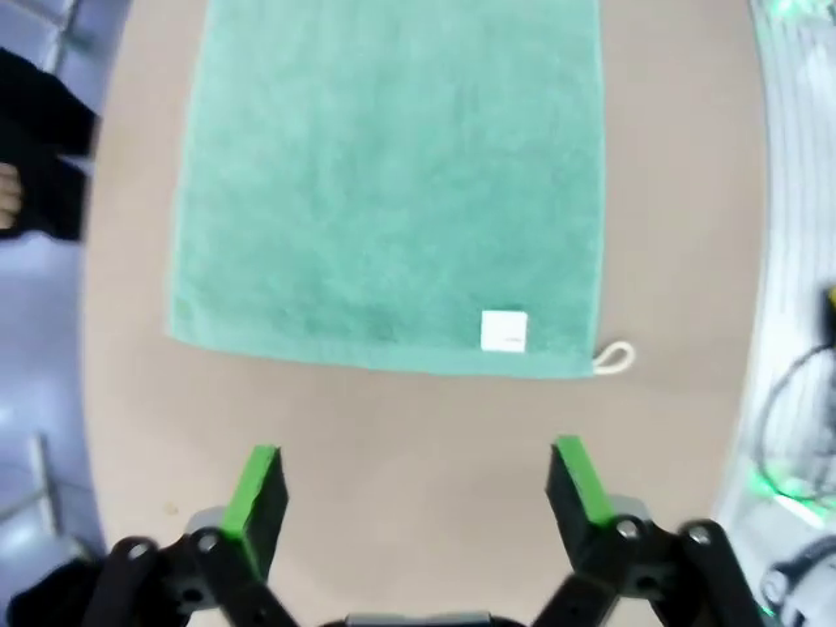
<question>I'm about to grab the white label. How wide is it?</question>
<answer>3.3 cm.</answer>
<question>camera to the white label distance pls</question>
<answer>34.0 cm.</answer>
